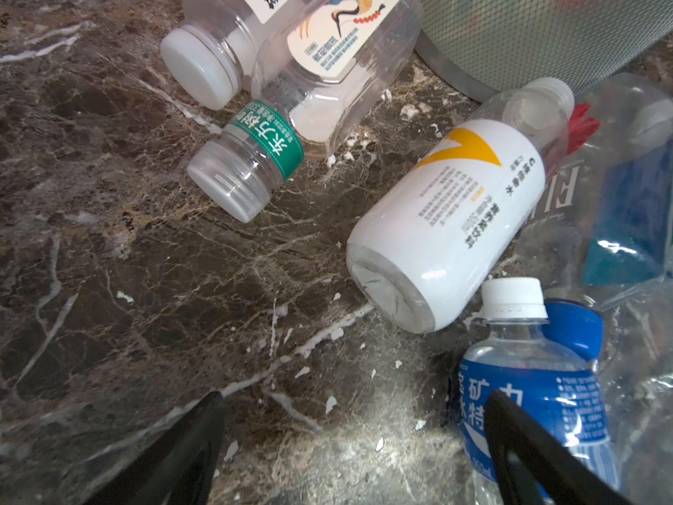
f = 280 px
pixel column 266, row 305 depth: 17.2 centimeters
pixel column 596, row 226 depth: 15.1 centimeters
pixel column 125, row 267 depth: 16.7 centimeters
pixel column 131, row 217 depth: 17.3 centimeters
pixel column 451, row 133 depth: 15.4 centimeters
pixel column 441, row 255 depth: 11.8 centimeters
